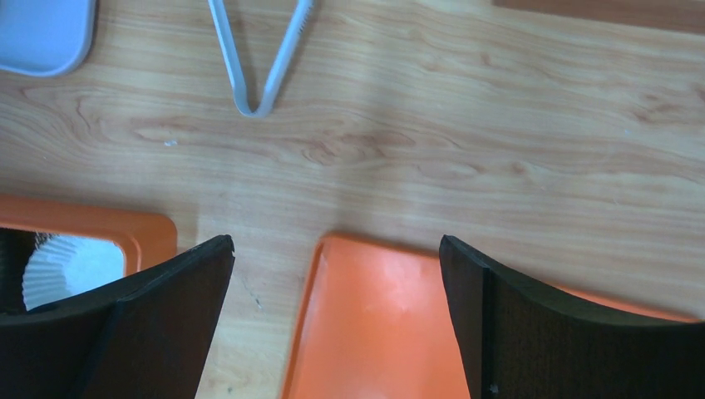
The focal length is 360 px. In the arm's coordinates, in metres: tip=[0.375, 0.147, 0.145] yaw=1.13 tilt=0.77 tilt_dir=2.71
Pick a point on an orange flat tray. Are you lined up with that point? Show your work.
Orange flat tray: pixel (382, 332)
Spot straight below the gripper: (343, 207)
Offset right in the picture ≈ 0.032 m
Offset up in the picture ≈ -0.102 m
Picture right, in the arm's axes = (cos(yaw), sin(yaw)) = (cos(1.13), sin(1.13)) = (0.427, 0.904)
Picture up, in the arm's axes = (-sin(yaw), cos(yaw)) = (-0.904, 0.427)
Move = offset right · picture right + offset up · picture up = 0.032 · (0.427, 0.904) + (-0.102) · (-0.904, 0.427) = (0.106, -0.015) m
Goal = tip + move = (0.375, 0.147) + (0.106, -0.015) = (0.481, 0.132) m
Length of the move = √(0.106² + (-0.015)²) = 0.107 m
Lined up (within 0.02 m)? 0.107 ≥ 0.02, so no
